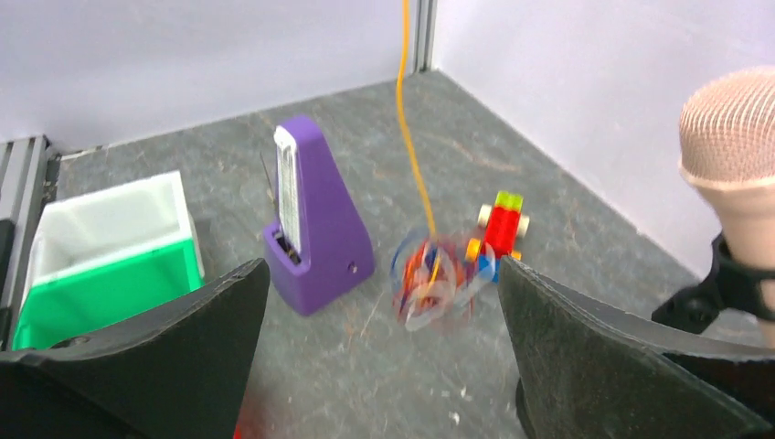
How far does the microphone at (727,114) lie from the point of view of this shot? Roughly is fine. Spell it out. Sixteen centimetres.
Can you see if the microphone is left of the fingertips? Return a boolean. False
